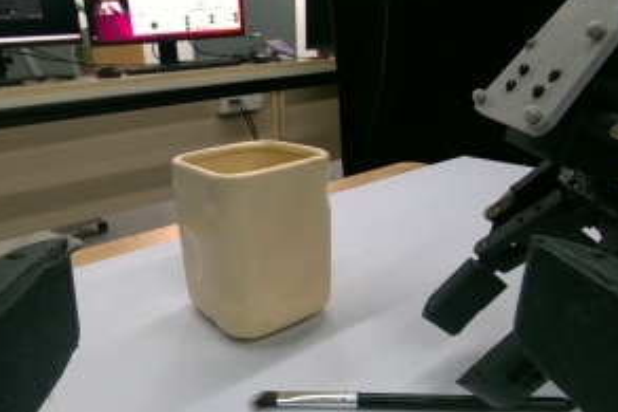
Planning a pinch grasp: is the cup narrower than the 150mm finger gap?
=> Yes.
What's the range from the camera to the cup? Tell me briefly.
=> Along the camera's viewing axis, the cup is 247mm out.
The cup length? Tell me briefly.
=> The physical length of the cup comes to roughly 136mm.
